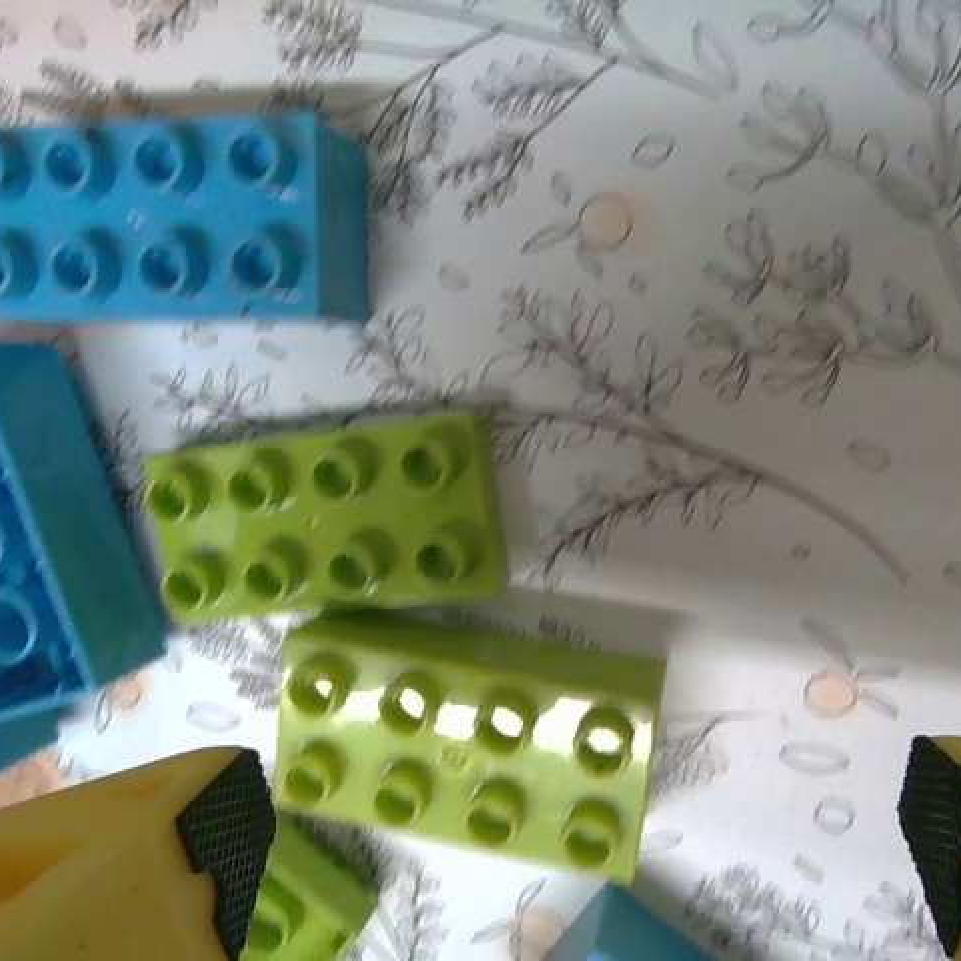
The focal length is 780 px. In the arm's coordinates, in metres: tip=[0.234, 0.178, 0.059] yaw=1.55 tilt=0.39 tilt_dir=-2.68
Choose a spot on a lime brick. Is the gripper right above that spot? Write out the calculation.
Lime brick: at (467, 745)
Going straight down, the gripper lands at: (621, 687)
Offset right in the picture: about -0.026 m
Offset up in the picture: about -0.011 m
Picture right, in the arm's axes = (cos(yaw), sin(yaw)) = (cos(1.55), sin(1.55)) = (0.021, 1.000)
Picture up, in the arm's axes = (-sin(yaw), cos(yaw)) = (-1.000, 0.021)
Move = offset right * picture right + offset up * picture up = -0.026 * (0.021, 1.000) + (-0.011) * (-1.000, 0.021) = (0.010, -0.026) m
Goal = tip + move = (0.234, 0.178) + (0.010, -0.026) = (0.244, 0.152) m
Distance to move = sqrt(0.010^2 + (-0.026)^2) = 0.028 m
Lined up (within 0.02 m)? 0.028 >= 0.02, so no
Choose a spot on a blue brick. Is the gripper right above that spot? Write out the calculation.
Blue brick: at (23, 529)
Going straight down, the gripper lands at: (621, 687)
Offset right in the picture: about -0.109 m
Offset up in the picture: about 0.025 m
Picture right, in the arm's axes = (cos(yaw), sin(yaw)) = (cos(1.55), sin(1.55)) = (0.021, 1.000)
Picture up, in the arm's axes = (-sin(yaw), cos(yaw)) = (-1.000, 0.021)
Move = offset right * picture right + offset up * picture up = -0.109 * (0.021, 1.000) + 0.025 * (-1.000, 0.021) = (-0.027, -0.108) m
Goal = tip + move = (0.234, 0.178) + (-0.027, -0.108) = (0.207, 0.070) m
Distance to move = sqrt((-0.027)^2 + (-0.108)^2) = 0.111 m
Lined up (within 0.02 m)? 0.111 >= 0.02, so no
